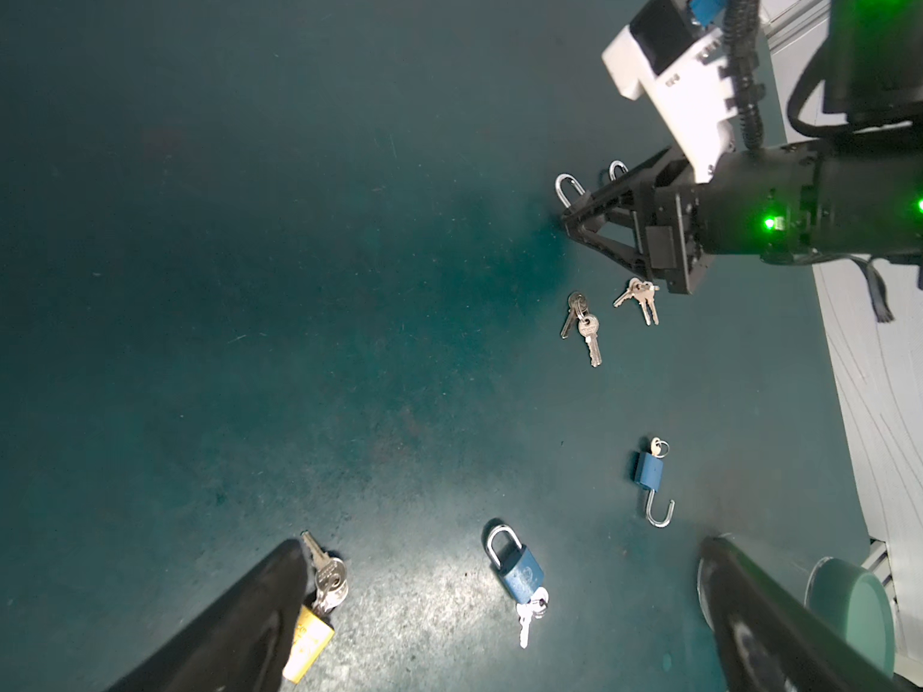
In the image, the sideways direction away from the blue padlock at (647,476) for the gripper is left.
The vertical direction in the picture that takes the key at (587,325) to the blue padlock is down.
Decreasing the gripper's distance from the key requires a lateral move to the right.
